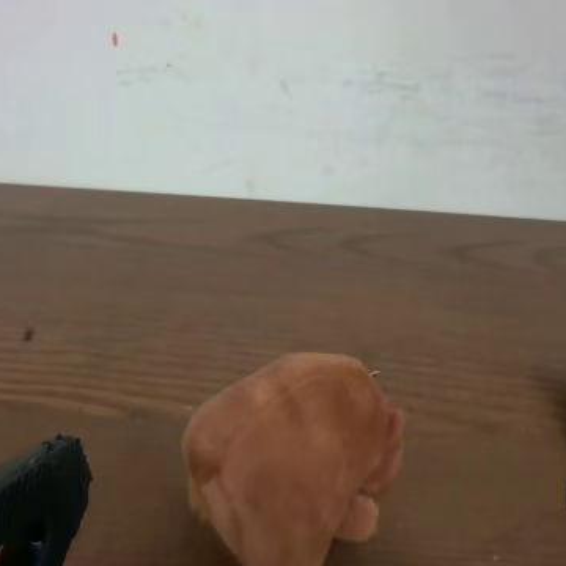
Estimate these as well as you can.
Depth-wise, along the approach, the plush toy lies in front of the fingers by 0.092 metres.
The plush toy is positioned to the gripper's left.
